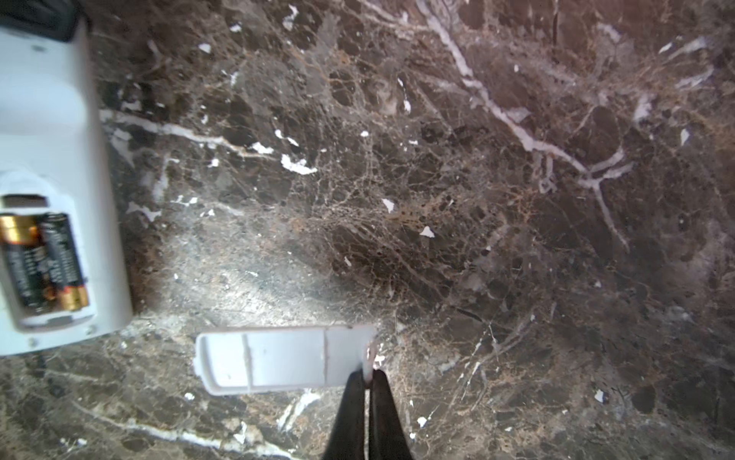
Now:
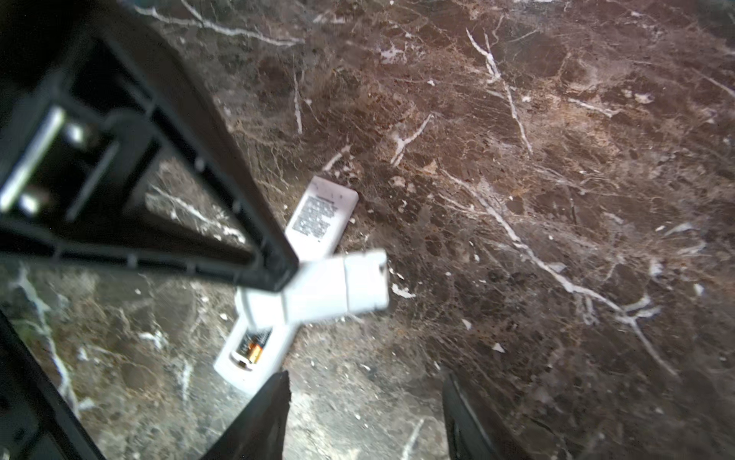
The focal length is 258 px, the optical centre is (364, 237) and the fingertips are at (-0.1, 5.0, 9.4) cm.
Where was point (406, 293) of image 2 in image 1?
[302, 168]
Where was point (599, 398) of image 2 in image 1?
[538, 278]
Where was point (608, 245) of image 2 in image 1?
[591, 77]
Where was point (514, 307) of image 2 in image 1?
[453, 177]
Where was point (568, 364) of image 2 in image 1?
[510, 244]
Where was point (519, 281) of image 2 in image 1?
[464, 139]
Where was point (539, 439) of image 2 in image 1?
[465, 329]
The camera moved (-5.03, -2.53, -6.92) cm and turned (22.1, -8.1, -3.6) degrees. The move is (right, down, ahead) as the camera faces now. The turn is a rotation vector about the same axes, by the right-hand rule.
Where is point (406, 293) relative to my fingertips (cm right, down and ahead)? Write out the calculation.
In image 1: (302, 168)
Lens distortion: small
Corrected for the turn = (302, 168) rotated by (-22.1, 8.1, 3.6) degrees = (342, 267)
Shift in x = 342 − 406 = -64 px
Pixels from centre = 342 − 364 = -22 px
Depth = (focal length × move right − pixels from centre × move ahead) ÷ shift = (258 × (-5.03) − (-22) × (-6.92)) ÷ (-64) = (-1297.74 − 152.24) ÷ (-64) = -1449.98 ÷ (-64) = 22.7 cm
Right of the camera ≈ 3.7 cm
Down from the camera ≈ 4.6 cm
Offset = (right, down, depth) − fingertips = (3.7, 4.6, 22.7) − (-0.1, 5.0, 9.4) = (3.8, -0.4, 13.3) cm
Is that point where the fingertips would close? no
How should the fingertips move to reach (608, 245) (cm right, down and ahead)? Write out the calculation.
In image 1: (591, 77)
Lens distortion: small, but non-square pixels can throw off triangulation
Estimated depth ≈ 22.2 cm
Right of the camera = (x − centre x) × depth ÷ focal length = (608 − 364) × 22.2 ÷ 258 = 21.0 cm
Down from the camera = (y − centre y) × depth ÷ focal length = (245 − 237) × 22.2 ÷ 258 = 0.7 cm
Offset = (right, down, depth) − fingertips = (21.0, 0.7, 22.2) − (-0.1, 5.0, 9.4) = (21.1, -4.3, 12.8) cm
Is that point where the fingertips would close? no
